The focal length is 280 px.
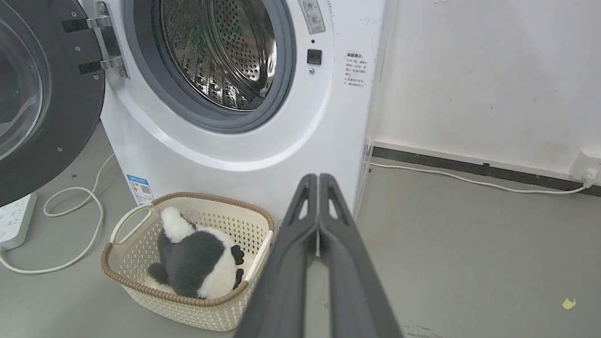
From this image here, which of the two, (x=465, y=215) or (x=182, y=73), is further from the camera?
(x=465, y=215)

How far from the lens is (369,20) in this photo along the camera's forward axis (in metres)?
0.356

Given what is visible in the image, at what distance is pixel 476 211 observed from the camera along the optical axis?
2.708ft

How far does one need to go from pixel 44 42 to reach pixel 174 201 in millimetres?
371

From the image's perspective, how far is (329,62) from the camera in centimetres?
42.0

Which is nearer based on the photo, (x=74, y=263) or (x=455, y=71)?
(x=74, y=263)

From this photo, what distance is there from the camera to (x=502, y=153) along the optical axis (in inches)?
35.28

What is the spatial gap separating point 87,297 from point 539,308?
0.993 meters

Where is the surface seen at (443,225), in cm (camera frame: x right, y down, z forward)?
(40.9, 16.2, 78.3)

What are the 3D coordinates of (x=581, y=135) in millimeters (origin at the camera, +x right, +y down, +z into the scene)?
(863, -102, 789)

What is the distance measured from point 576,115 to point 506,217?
0.370 m

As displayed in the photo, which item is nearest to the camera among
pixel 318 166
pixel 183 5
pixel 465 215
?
pixel 318 166

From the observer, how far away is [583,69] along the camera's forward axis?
0.703m

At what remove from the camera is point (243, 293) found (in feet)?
1.574

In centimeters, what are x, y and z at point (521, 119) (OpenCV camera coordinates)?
(68.8, -15.6, 82.4)

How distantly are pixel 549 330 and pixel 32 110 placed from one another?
1.068m

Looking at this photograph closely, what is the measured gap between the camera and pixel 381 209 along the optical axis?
842 millimetres

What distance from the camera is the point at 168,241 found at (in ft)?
1.992

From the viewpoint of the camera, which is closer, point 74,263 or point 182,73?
point 182,73

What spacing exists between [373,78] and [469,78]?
602 mm

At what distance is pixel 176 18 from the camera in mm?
596

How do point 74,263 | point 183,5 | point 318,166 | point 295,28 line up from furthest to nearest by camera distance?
point 74,263
point 183,5
point 318,166
point 295,28

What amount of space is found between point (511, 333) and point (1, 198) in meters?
1.000
